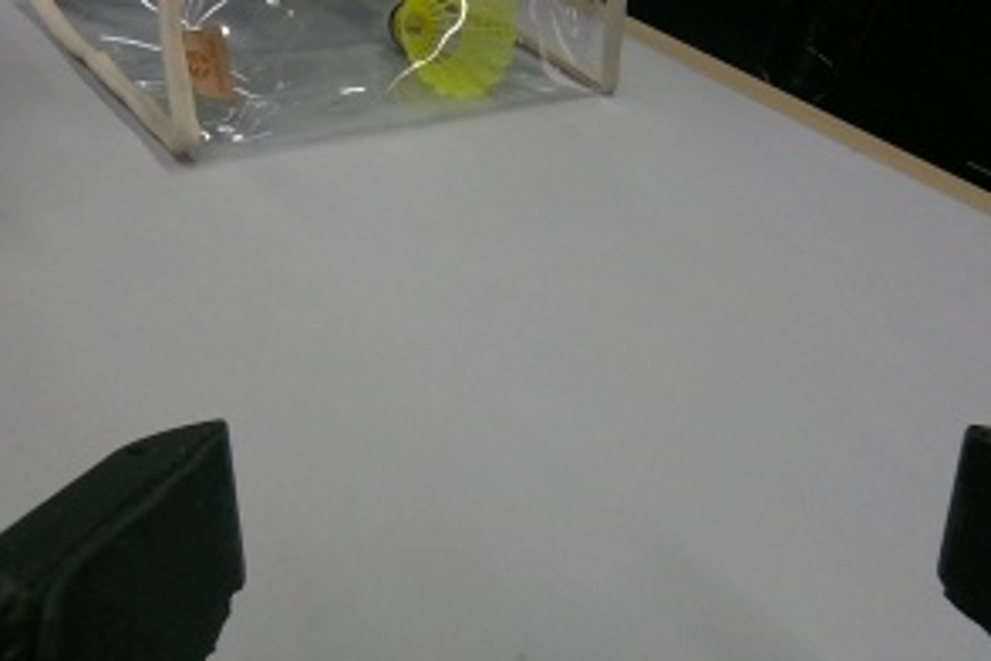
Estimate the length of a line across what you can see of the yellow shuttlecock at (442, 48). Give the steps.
Physical size: about 6.0 cm
Edge pixels: (402, 48), (514, 48)
Apparent size = 514 - 402 = 112 px
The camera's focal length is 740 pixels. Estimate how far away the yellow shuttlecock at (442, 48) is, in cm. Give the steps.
Depth = focal length * physical size / apparent size = 740 * 6.0 / 112 = 39.6 cm
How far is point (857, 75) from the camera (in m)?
1.79
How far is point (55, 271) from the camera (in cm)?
23.6
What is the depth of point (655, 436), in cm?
22.4
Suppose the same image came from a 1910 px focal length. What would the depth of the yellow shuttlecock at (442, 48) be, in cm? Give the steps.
Depth = focal length * physical size / apparent size = 1910 * 6.0 / 112 = 102.3 cm
